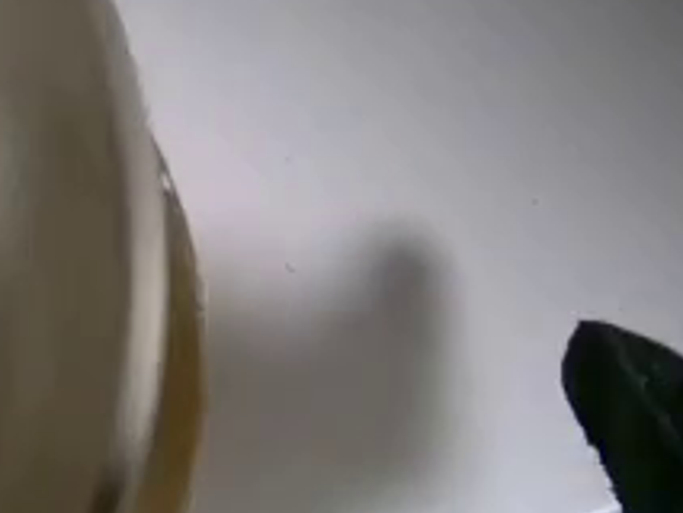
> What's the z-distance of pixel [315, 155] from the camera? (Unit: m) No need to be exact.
0.18 m.
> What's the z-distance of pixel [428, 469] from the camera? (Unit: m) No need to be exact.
0.17 m.
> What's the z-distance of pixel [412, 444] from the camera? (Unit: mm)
170 mm.
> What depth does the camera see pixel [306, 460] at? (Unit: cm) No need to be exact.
17 cm.
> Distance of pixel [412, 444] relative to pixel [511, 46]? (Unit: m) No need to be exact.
0.07 m.
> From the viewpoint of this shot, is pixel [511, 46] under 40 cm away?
Yes.
